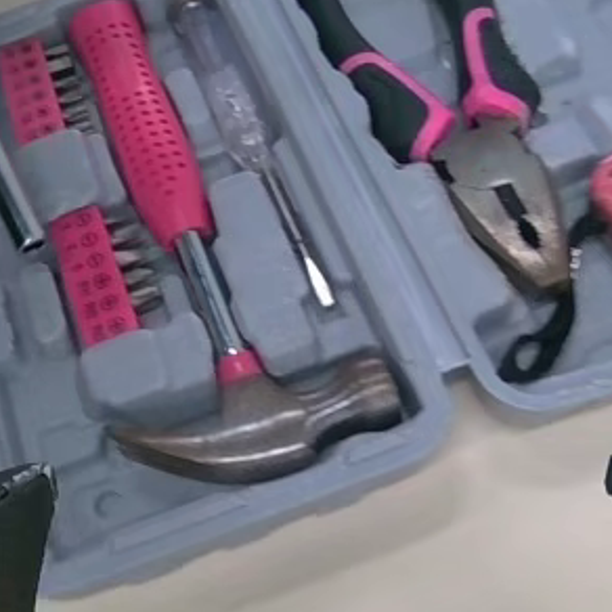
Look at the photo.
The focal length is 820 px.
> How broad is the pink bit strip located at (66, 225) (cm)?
Roughly 1.7 centimeters.
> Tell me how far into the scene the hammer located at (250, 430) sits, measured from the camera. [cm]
Looks like 20.9 centimeters.
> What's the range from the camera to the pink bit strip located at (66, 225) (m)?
It's about 0.244 meters away.
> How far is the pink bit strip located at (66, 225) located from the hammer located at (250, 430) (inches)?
Straight line: 3.5 inches.
